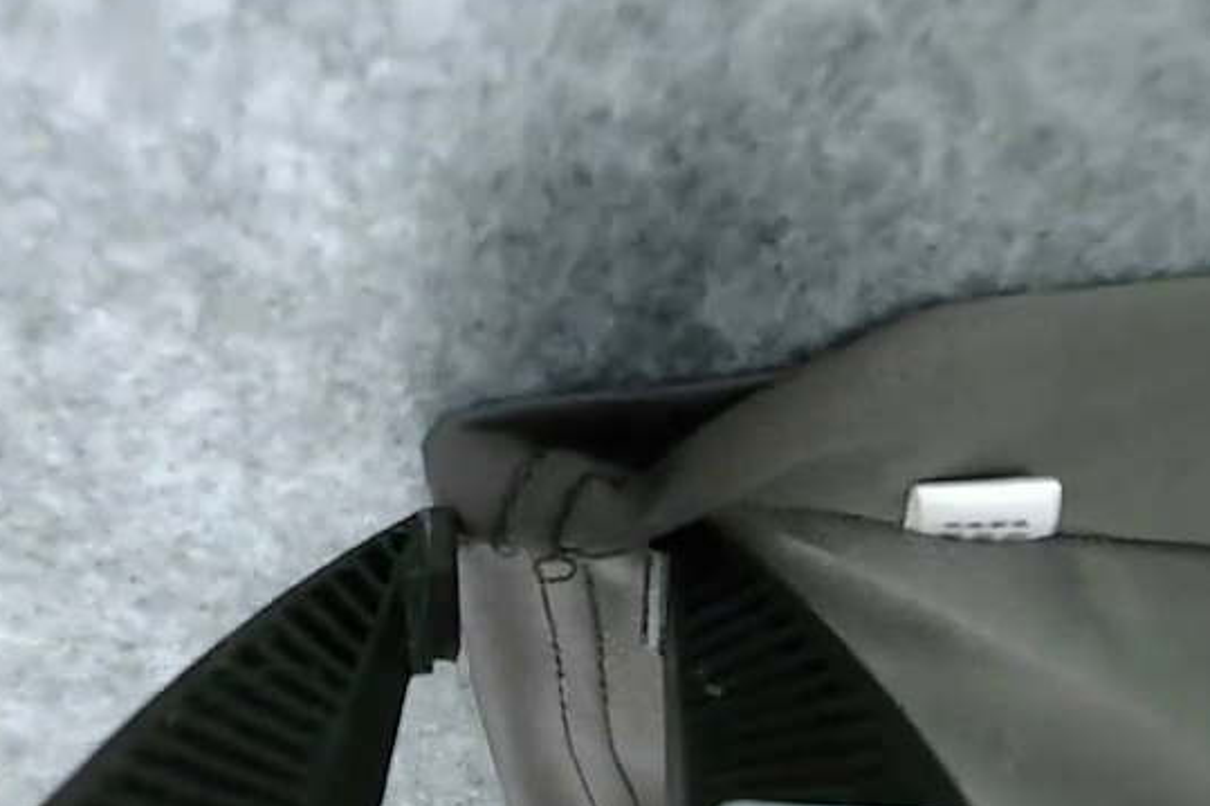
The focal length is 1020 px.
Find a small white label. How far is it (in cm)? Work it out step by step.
Position in the image: (982, 504)
Edge pixels: (905, 508), (1060, 508)
Size in pixels = 1060 - 905 = 155 px
Actual size: about 1.8 cm
Depth = focal length * actual size / size in pixels = 1020 * 1.8 / 155 = 11.8 cm
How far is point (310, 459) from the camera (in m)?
0.119
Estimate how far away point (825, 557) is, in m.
0.125
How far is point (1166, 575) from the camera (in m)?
0.126
